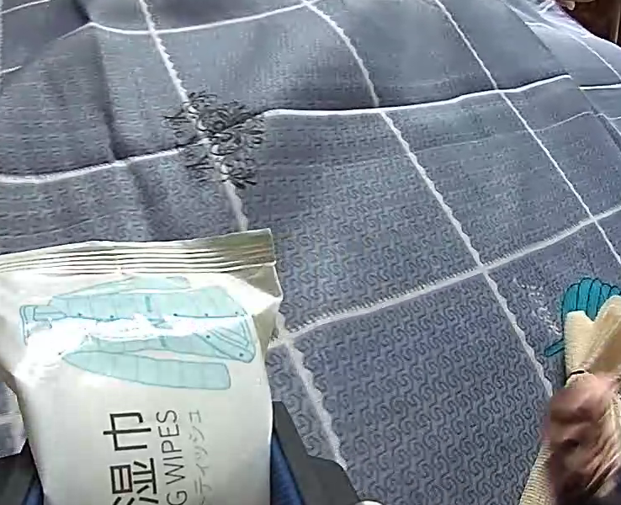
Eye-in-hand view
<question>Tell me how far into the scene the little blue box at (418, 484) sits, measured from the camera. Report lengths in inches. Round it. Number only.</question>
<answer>not in view</answer>
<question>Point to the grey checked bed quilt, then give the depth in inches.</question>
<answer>(342, 161), 10 in</answer>
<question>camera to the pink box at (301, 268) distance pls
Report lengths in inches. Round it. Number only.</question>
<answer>no pink box in this image</answer>
